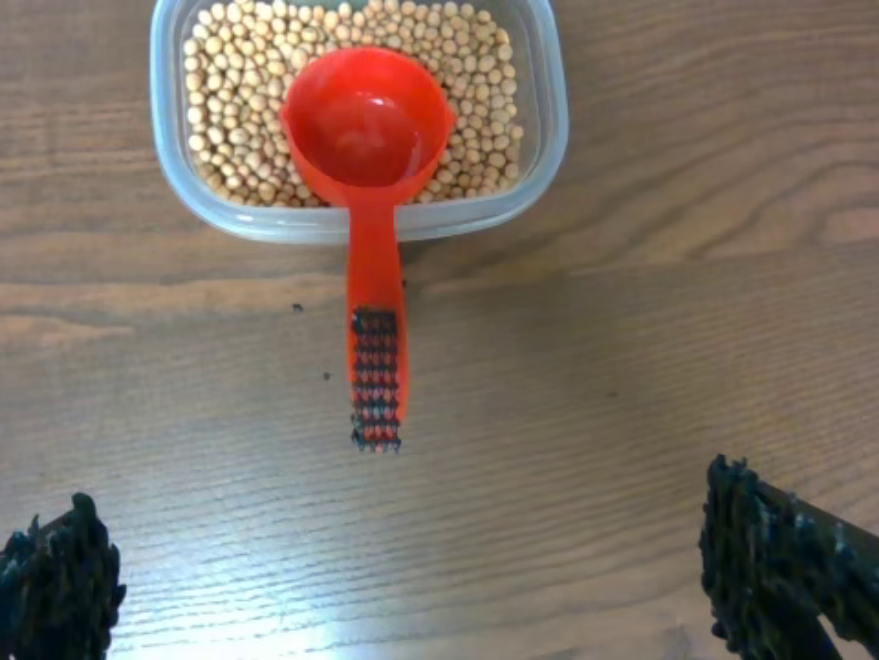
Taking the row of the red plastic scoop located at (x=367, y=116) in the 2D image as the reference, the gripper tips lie below it.
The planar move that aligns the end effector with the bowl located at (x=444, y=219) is 0.8 inches to the right and 0.6 inches up.
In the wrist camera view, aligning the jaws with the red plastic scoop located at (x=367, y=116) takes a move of 0.4 inches to the left and 1.9 inches up.
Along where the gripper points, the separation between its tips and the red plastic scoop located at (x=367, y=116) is 7.1 inches.
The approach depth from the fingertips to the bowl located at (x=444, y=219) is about 5.9 inches.
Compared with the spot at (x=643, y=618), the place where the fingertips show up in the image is higher.
